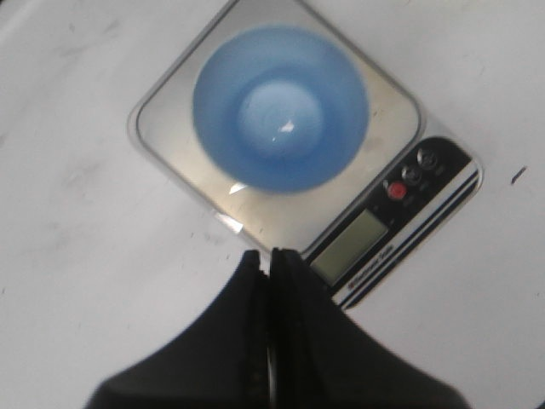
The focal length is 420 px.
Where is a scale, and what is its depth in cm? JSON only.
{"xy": [352, 225], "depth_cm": 27.9}
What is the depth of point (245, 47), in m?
0.255
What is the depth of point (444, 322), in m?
0.298
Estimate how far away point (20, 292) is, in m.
0.309
